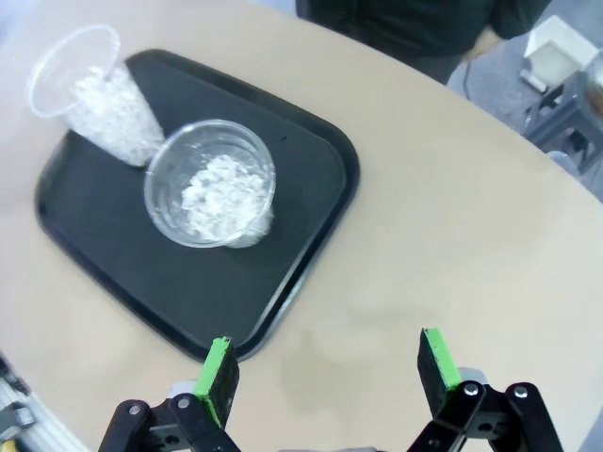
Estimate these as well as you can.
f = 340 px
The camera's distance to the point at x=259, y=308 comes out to 307 millimetres.
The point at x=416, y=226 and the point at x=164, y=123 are 291 millimetres apart.
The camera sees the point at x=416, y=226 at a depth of 302 millimetres.
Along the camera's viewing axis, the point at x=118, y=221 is 346 millimetres out.
